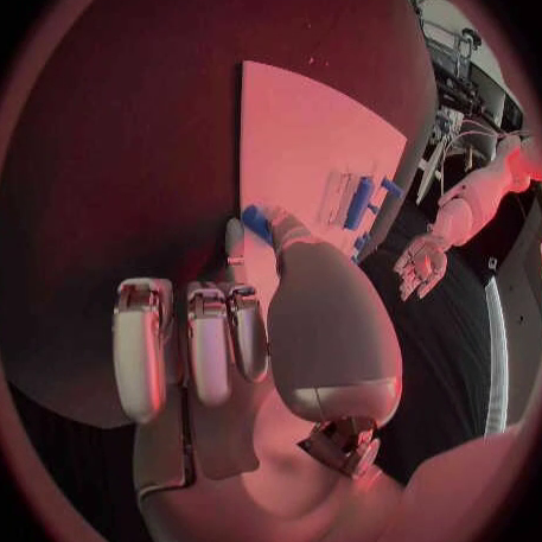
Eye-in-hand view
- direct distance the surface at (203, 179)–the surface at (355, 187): 18 cm.
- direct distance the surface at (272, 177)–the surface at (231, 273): 8 cm.
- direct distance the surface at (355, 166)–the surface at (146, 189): 23 cm.
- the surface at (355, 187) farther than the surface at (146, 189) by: 11 cm.
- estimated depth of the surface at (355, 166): 18 cm.
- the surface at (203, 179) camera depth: 9 cm.
